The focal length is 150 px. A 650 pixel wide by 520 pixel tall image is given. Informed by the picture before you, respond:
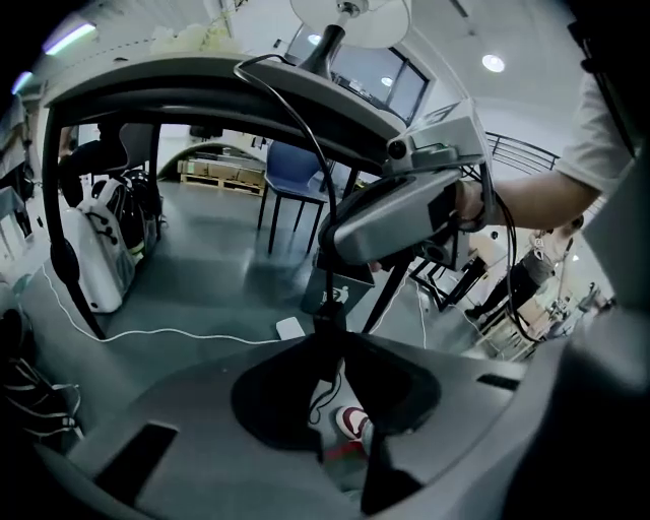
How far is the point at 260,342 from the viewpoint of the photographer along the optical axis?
0.53 m

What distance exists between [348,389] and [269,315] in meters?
0.45

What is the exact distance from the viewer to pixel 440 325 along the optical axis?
3.415ft

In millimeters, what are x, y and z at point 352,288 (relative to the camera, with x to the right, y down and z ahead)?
(100, 120, 617)

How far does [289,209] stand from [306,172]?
738 mm

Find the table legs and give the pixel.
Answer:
(61,233)

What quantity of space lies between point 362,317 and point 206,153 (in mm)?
2582

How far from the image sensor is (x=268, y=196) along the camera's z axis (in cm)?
196.5

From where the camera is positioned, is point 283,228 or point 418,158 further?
point 283,228

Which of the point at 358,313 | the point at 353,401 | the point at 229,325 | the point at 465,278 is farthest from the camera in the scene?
the point at 465,278

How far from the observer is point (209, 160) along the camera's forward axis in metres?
1.48

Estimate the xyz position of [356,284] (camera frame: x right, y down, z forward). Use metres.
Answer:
(0.114, 0.101, 0.603)

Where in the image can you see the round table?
[203, 77]

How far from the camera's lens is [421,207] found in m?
0.08

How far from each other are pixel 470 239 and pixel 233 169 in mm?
2322

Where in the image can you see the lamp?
(351, 14)

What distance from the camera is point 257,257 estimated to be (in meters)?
0.91

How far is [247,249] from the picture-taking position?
93.7 centimetres

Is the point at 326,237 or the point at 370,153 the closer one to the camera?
the point at 326,237

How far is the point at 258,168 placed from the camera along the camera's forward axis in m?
1.80

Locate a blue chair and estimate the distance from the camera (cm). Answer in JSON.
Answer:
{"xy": [296, 168], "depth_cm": 107.4}
